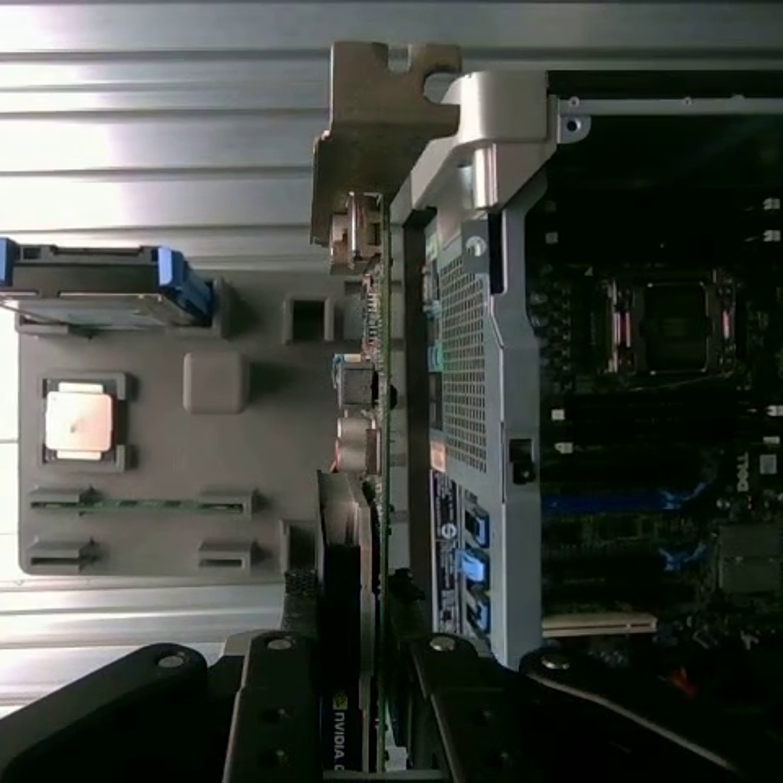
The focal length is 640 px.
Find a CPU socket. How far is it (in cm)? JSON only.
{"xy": [671, 318], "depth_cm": 42.8}
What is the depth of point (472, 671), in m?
0.10
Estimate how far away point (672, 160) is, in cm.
36.8
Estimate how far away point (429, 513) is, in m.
0.43
